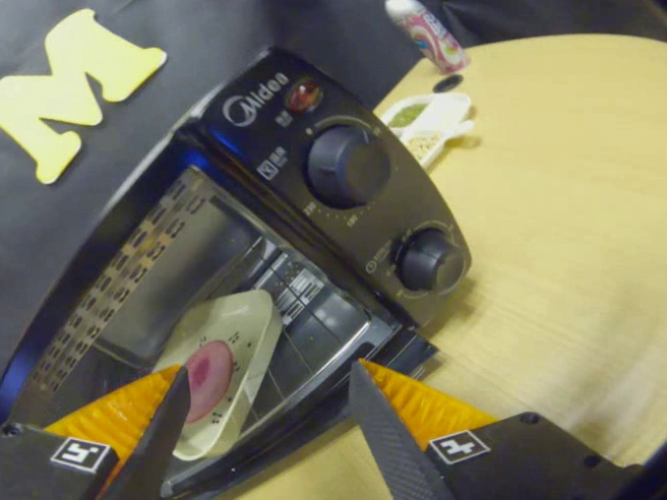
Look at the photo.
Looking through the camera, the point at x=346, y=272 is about 15.0 centimetres away.
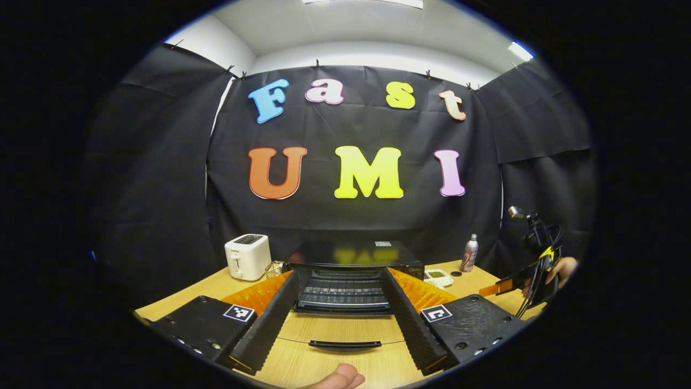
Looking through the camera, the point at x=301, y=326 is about 29.7 centimetres away.
